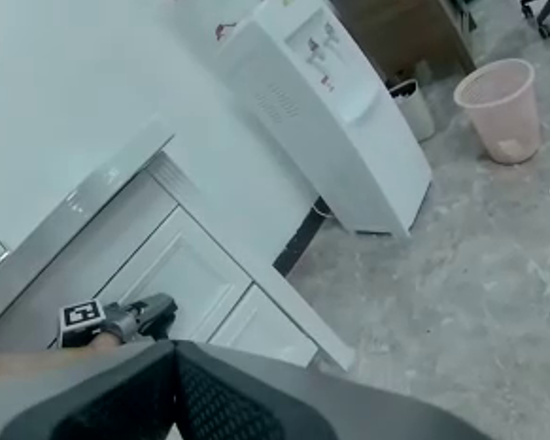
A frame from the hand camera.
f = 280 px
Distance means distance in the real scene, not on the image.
As the crow flies, the point at (x=244, y=214) to the point at (x=326, y=27) is 705 mm.
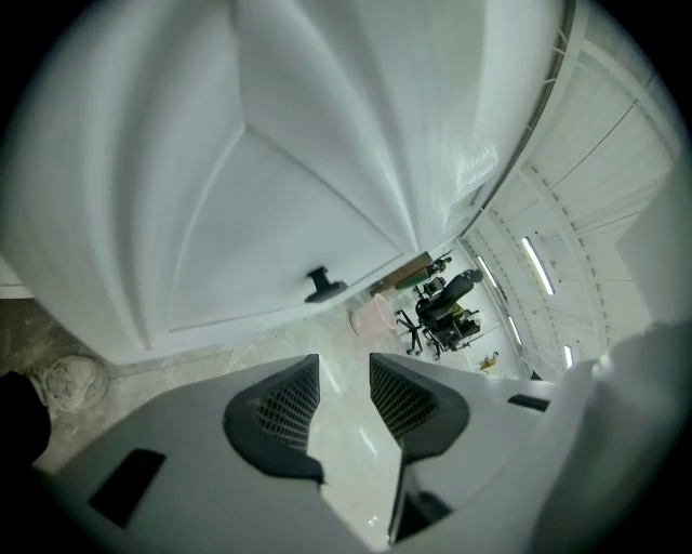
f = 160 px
As the crow flies, the point at (x=434, y=312) to the point at (x=350, y=325) is 1101 mm.
